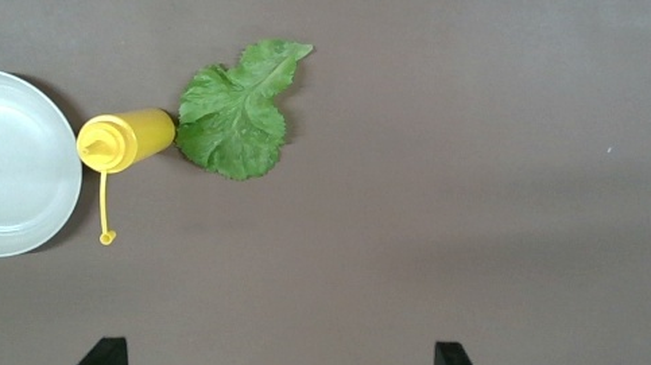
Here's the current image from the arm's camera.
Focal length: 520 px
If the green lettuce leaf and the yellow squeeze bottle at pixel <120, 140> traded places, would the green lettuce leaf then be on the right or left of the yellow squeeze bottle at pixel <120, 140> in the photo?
left
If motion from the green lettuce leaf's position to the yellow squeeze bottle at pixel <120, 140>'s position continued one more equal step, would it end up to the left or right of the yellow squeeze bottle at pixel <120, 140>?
left
